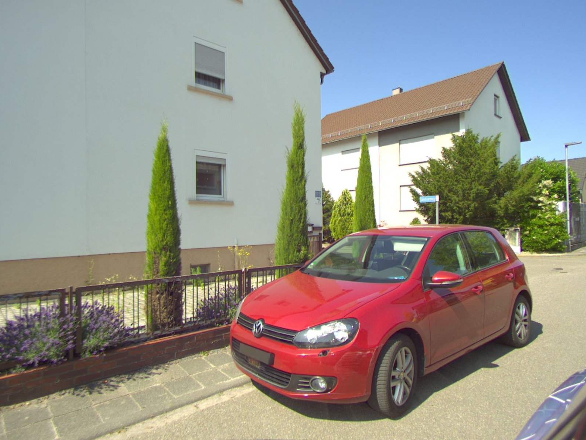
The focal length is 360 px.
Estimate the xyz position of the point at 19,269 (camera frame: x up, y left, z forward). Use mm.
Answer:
(-866, 4942, 6258)

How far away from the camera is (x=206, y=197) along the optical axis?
359 inches

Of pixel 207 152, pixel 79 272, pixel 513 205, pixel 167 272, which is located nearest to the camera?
pixel 79 272

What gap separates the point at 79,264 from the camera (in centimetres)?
693

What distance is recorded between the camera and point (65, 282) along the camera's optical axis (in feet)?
22.2

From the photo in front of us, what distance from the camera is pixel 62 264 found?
22.1ft

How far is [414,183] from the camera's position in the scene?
2302cm

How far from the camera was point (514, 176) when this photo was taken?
1702cm

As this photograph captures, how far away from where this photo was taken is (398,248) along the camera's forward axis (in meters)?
4.16

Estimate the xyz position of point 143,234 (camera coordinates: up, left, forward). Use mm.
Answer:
(-305, 3301, 7810)

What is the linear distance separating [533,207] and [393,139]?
8.81m

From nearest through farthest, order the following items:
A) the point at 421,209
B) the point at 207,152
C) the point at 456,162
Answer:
the point at 207,152
the point at 456,162
the point at 421,209

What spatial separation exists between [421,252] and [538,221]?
16.6 m

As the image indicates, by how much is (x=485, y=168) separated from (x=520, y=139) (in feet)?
42.4

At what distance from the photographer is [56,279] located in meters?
6.67

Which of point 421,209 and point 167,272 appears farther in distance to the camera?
point 421,209

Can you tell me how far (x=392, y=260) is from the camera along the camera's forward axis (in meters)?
5.62

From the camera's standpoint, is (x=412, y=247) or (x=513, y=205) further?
(x=513, y=205)

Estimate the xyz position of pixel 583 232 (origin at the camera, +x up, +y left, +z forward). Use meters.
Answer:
(-0.62, -15.26, 20.26)

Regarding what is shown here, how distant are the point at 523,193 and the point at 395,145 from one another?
848 cm

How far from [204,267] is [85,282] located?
2.79m

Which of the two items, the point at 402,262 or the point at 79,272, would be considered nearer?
the point at 402,262

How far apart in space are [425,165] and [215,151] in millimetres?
13423
